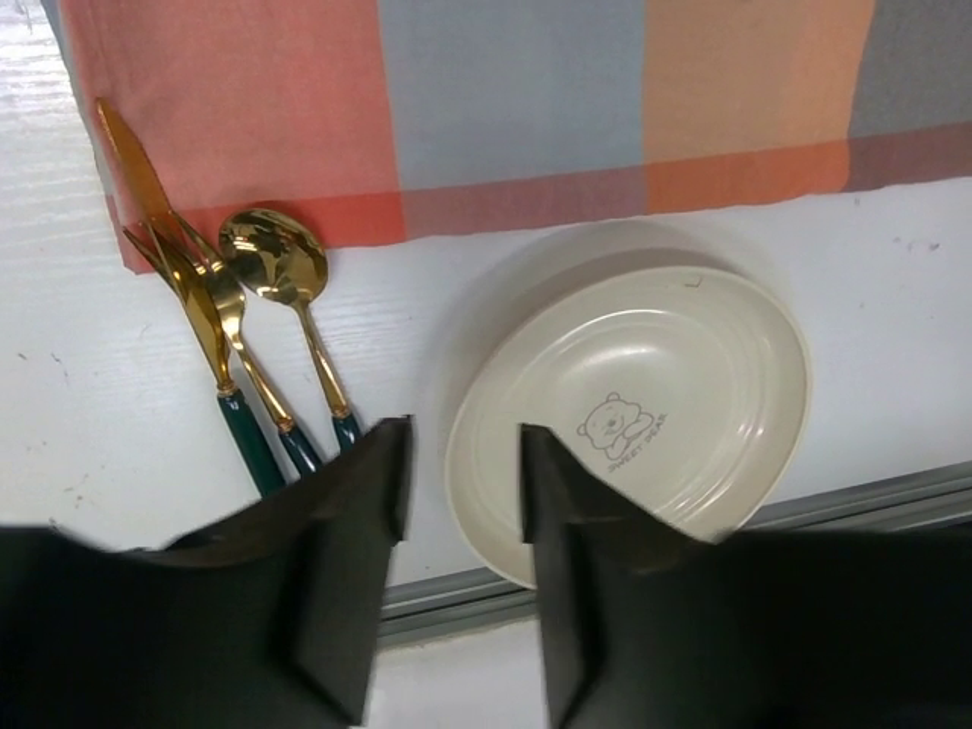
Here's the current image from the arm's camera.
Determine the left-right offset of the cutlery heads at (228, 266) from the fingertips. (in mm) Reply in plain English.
The horizontal offset in the image from the tool tip to the cutlery heads at (228, 266) is 94 mm left.
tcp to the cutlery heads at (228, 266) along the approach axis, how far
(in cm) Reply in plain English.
The remaining forward travel before the fingers are even with the cutlery heads at (228, 266) is 9.4 cm.
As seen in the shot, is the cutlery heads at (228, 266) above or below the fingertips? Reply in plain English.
The cutlery heads at (228, 266) appears above the fingertips in the shot.
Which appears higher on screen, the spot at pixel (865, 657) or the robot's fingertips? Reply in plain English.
In the photo, the robot's fingertips appear higher than the spot at pixel (865, 657).
